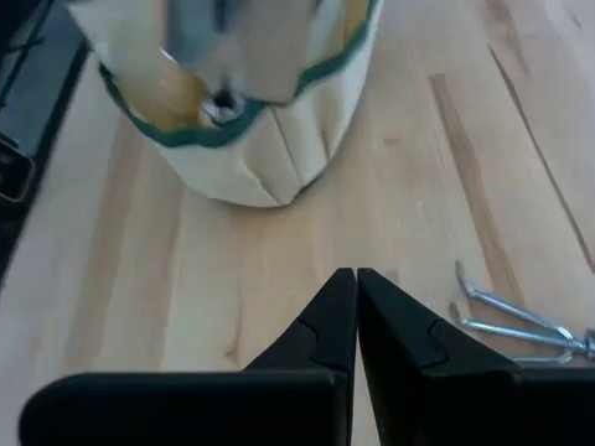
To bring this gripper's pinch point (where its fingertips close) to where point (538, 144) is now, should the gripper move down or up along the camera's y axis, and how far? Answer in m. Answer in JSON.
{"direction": "up", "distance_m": 0.062}

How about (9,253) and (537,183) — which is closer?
(537,183)

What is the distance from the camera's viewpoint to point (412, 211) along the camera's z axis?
222mm

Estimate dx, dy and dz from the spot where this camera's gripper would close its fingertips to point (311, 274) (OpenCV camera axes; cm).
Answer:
(-1.0, 1.0, 11.5)

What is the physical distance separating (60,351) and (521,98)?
0.320 meters

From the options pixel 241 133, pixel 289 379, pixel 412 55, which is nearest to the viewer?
pixel 289 379

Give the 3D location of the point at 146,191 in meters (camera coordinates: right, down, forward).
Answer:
(-0.109, -0.023, 0.301)

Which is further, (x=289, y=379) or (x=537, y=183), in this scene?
(x=537, y=183)

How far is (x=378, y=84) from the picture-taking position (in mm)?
280

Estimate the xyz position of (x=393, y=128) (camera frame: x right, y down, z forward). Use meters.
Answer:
(0.062, -0.061, 0.256)

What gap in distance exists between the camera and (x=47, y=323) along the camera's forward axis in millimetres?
268

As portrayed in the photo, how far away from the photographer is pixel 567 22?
25.3 centimetres

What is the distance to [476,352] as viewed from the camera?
0.061 m

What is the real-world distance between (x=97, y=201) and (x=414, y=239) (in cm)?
23.7

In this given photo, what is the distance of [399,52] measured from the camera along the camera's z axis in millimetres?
289

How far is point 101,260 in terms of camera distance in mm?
280

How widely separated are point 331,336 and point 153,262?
0.220 metres

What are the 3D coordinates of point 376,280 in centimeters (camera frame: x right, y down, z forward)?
(1.9, 1.4, 9.5)

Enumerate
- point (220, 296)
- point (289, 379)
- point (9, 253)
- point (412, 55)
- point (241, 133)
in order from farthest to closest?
point (9, 253) > point (412, 55) > point (220, 296) > point (241, 133) > point (289, 379)

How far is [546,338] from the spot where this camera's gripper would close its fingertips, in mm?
110

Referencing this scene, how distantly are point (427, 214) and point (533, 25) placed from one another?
0.164m

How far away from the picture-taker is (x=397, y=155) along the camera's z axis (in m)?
0.244

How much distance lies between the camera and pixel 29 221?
327 mm

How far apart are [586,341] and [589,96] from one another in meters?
0.146

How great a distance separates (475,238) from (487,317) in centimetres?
4.2

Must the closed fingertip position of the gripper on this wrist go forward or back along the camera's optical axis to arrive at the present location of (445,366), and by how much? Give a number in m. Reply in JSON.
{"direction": "back", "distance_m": 0.051}
